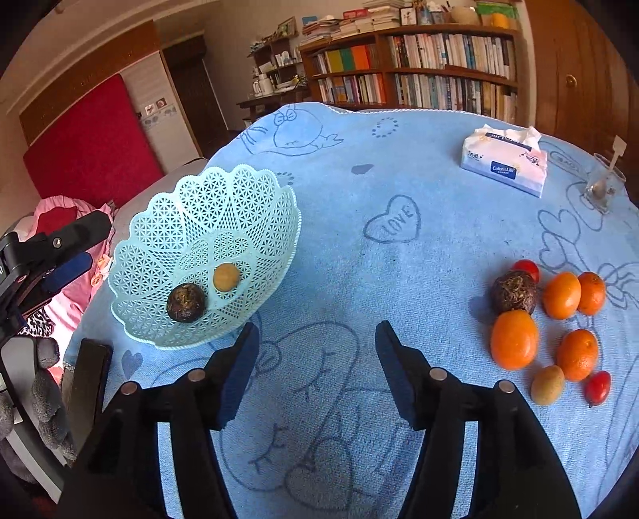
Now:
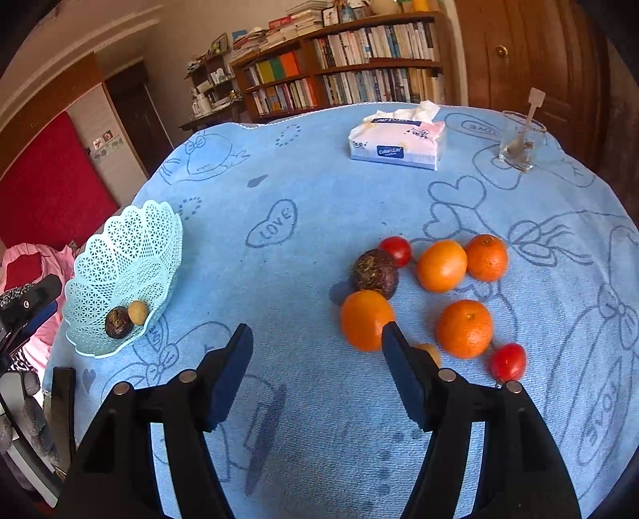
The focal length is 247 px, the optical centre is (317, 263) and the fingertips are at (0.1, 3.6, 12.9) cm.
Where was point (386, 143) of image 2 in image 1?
[501, 161]
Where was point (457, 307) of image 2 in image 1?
[578, 335]
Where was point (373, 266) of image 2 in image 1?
[521, 286]
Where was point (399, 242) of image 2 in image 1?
[533, 266]
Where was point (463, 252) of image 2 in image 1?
[580, 286]
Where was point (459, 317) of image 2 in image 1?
[579, 344]
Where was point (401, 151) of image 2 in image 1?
[514, 172]
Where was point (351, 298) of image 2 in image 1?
[504, 315]
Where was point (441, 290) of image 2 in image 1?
[560, 317]
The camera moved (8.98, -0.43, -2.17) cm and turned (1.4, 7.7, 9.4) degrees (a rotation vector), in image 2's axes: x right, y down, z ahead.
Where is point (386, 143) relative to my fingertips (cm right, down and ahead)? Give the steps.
Match in image 1: (501, 161)
Lens distortion: too large to triangulate
Estimated depth: about 28.3 cm
Right of the camera: about 8.9 cm
Down from the camera: about -15.4 cm
Offset = (right, down, depth) - fingertips = (8.9, -15.4, 28.3) - (0.1, 3.6, 12.9) = (8.8, -19.0, 15.4) cm
Between the fingers? no
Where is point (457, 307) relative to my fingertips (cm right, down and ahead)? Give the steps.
Match in image 1: (578, 335)
Lens distortion: too large to triangulate
Estimated depth: about 13.6 cm
Right of the camera: about 8.8 cm
Down from the camera: about 2.8 cm
Offset = (right, down, depth) - fingertips = (8.8, 2.8, 13.6) - (0.1, 3.6, 12.9) = (8.7, -0.8, 0.7) cm
Between the fingers? no
